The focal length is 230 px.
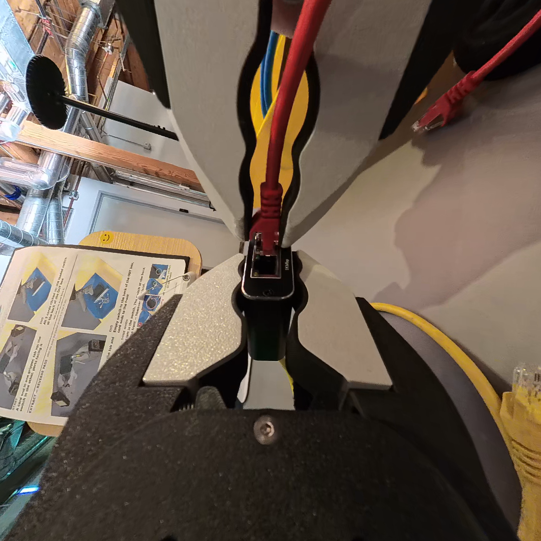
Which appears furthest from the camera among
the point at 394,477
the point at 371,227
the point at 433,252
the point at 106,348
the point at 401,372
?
the point at 106,348

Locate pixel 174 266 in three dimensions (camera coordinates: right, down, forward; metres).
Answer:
(-0.173, -0.007, 0.409)

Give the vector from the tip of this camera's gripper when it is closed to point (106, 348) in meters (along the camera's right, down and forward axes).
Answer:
(-0.272, 0.139, 0.235)

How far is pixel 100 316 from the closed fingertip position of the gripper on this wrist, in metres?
0.390

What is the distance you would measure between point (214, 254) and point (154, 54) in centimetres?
429.9

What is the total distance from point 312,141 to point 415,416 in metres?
0.082

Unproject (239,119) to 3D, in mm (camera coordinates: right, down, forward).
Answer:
(-9, -47, 70)

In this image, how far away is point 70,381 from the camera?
0.364 meters

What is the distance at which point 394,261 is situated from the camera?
0.169 metres

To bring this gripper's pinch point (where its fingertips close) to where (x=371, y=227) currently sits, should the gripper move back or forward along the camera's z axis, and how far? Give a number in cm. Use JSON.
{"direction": "forward", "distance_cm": 5.3}

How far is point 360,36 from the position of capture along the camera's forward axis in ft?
0.186

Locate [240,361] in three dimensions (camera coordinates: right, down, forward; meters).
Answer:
(-0.009, 0.028, 0.071)

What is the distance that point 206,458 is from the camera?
0.045 m

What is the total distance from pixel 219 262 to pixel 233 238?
553 mm

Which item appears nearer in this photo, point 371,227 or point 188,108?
point 188,108

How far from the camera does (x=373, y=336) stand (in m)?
0.076

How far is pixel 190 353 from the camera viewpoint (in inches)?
2.74

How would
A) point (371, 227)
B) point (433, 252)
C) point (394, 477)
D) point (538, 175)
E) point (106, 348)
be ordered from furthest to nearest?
point (106, 348)
point (371, 227)
point (433, 252)
point (538, 175)
point (394, 477)

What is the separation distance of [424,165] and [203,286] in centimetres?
17.1

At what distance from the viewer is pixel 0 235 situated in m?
2.176

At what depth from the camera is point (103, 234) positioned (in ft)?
1.408

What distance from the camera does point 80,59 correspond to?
10.129 feet

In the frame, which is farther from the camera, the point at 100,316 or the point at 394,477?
the point at 100,316

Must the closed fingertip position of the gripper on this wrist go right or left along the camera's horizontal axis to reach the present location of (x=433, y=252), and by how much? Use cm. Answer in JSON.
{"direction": "right", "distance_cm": 10.4}

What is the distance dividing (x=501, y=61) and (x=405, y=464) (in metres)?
0.178

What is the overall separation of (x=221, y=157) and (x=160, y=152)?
578.6 centimetres

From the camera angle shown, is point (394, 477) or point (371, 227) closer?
point (394, 477)
